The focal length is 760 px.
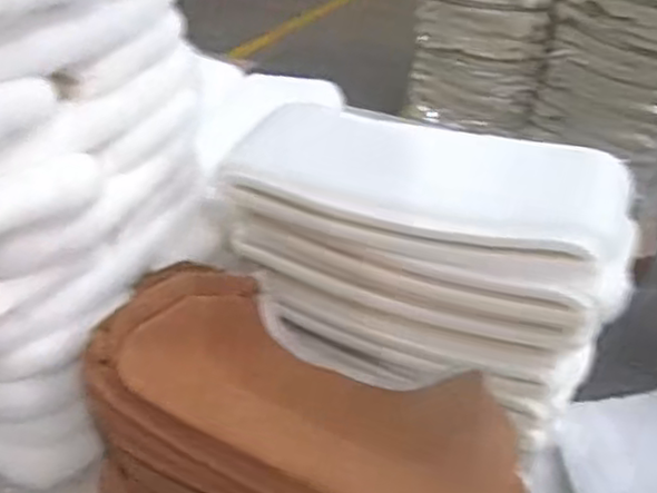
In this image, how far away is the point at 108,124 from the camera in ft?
2.776

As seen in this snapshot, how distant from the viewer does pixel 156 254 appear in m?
1.009

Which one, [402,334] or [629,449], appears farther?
[629,449]

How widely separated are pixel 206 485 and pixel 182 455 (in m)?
0.041

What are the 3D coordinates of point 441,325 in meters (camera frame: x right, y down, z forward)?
(0.142, 0.102, 0.998)

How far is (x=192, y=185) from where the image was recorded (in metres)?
1.059

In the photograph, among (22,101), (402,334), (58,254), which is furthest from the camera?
(402,334)

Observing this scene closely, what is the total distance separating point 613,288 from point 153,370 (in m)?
0.511

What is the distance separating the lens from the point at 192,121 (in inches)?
40.05

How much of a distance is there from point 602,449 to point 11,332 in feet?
3.559

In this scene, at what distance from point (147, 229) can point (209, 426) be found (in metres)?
0.317

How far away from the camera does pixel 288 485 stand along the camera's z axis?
747mm

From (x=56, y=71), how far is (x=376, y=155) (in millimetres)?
481

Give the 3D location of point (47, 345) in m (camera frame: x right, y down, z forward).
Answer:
(-0.335, 0.118, 0.869)

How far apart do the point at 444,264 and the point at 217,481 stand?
0.394 m

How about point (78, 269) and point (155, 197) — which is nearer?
point (78, 269)

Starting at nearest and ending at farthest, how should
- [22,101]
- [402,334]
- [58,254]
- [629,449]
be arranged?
[22,101] < [58,254] < [402,334] < [629,449]

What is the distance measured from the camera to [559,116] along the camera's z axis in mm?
2703

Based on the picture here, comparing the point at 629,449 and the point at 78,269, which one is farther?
the point at 629,449

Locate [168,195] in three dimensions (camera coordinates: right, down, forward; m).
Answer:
(-0.217, -0.069, 1.005)

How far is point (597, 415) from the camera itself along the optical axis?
1534 mm

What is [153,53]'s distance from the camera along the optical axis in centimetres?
90.0

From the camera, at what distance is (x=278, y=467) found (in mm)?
746
